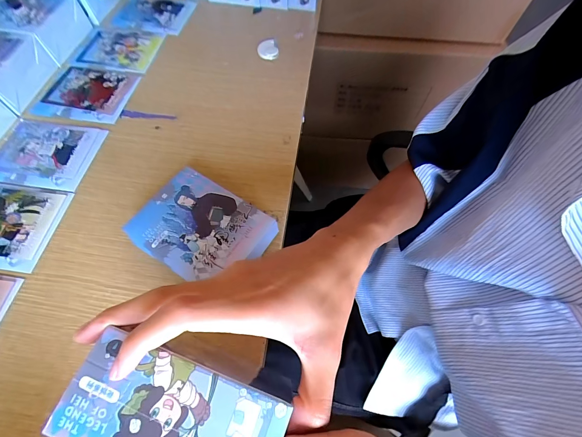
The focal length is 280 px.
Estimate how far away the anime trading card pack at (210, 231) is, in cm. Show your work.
Edges: (161, 187), (261, 256)
Actual size ≈ 14.4 cm
Size in pixels = √((261 − 161)² + (256 − 187)²) = 121 px
Depth = focal length × actual size ÷ size in pixels = 280 × 14.4 ÷ 121 = 33.3 cm
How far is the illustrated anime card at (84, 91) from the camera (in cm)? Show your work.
Edges: (29, 112), (140, 76)
Actual size ≈ 18.4 cm
Size in pixels = √((140 − 29)² + (112 − 76)²) = 117 px
Depth = focal length × actual size ÷ size in pixels = 280 × 18.4 ÷ 117 = 44.0 cm
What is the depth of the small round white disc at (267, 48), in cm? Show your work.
Edges: (256, 49), (278, 49)
Actual size ≈ 3.9 cm
Size in pixels = 278 − 256 = 22 px
Depth = focal length × actual size ÷ size in pixels = 280 × 3.9 ÷ 22 = 49.6 cm
